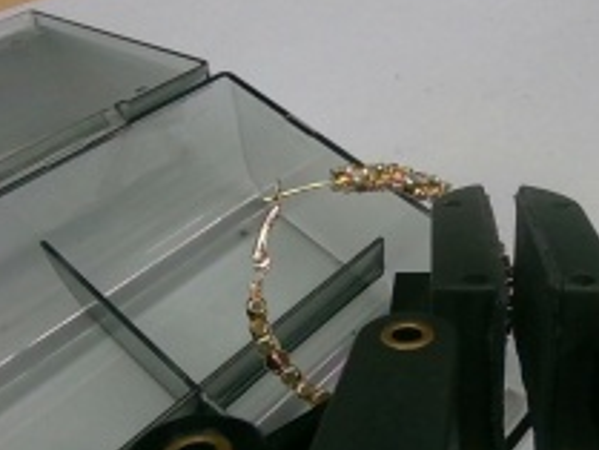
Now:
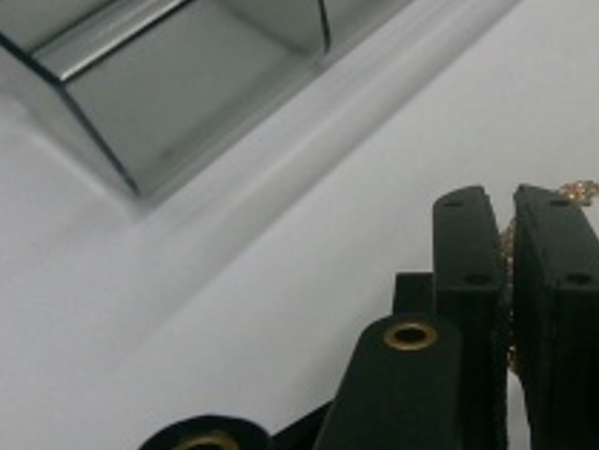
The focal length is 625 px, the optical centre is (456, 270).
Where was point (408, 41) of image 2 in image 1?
out of view
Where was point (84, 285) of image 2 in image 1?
out of view
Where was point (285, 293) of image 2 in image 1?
out of view
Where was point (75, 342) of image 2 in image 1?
out of view
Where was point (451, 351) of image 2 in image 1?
on the gripper
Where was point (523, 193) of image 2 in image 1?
on the gripper
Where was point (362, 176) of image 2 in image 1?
out of view
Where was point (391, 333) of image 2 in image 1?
on the gripper
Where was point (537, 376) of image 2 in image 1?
on the gripper
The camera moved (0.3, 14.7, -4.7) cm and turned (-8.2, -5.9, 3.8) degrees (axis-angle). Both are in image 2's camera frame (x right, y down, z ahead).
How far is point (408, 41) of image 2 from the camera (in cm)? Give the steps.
Match in image 1: out of view, so can't triangulate
Estimated depth ≈ 18.2 cm
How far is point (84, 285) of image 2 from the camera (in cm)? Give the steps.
Match in image 1: out of view, so can't triangulate
Estimated depth ≈ 14.4 cm
